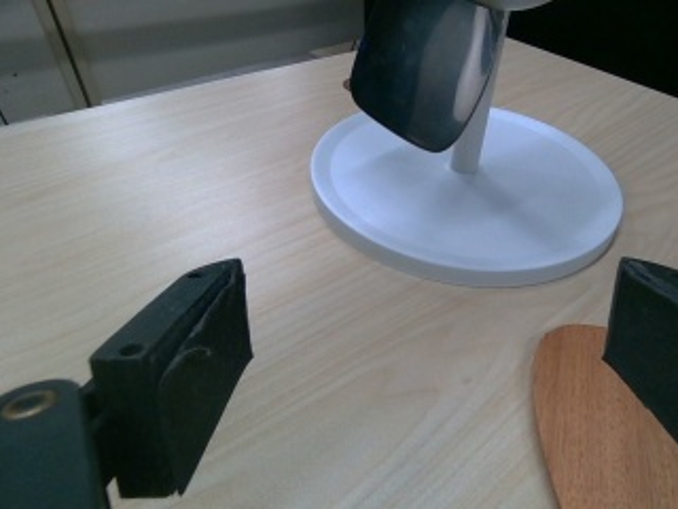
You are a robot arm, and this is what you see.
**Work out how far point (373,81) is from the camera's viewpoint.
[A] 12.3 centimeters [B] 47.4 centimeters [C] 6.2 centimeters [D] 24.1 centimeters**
[D] 24.1 centimeters

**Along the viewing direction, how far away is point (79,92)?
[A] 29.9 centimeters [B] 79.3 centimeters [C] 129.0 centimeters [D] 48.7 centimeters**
[C] 129.0 centimeters

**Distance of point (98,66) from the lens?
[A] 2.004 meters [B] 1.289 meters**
[B] 1.289 meters

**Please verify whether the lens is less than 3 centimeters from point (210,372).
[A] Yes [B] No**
[B] No

